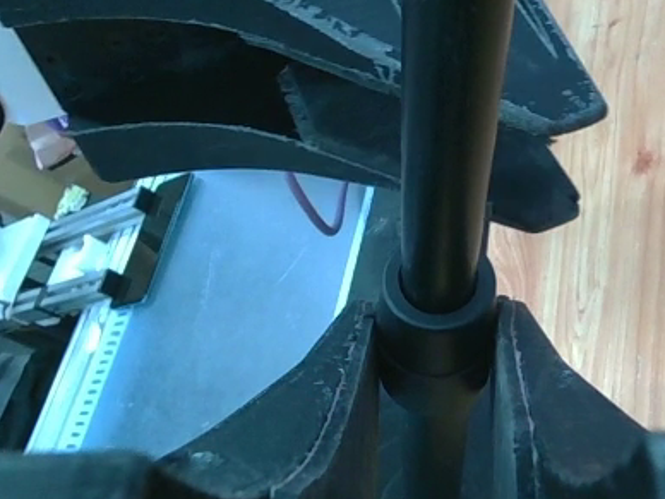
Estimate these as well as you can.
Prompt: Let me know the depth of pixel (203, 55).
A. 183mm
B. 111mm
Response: A.

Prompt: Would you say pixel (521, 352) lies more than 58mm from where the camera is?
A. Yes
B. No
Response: A.

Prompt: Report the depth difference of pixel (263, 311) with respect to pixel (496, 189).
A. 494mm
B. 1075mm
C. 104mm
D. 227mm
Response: A.

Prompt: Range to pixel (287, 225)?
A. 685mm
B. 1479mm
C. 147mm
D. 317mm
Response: A.

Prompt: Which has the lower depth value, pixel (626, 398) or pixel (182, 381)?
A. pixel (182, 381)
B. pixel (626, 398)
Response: B.

